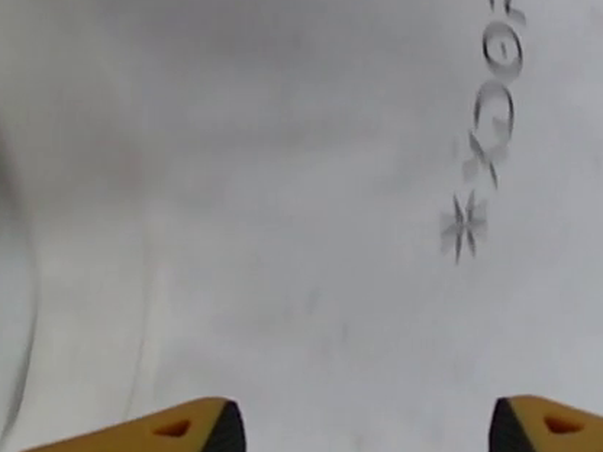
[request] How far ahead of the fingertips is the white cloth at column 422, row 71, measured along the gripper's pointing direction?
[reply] 0.091 metres
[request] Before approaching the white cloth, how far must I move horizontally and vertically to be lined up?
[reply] 0.018 metres right, then 0.028 metres up
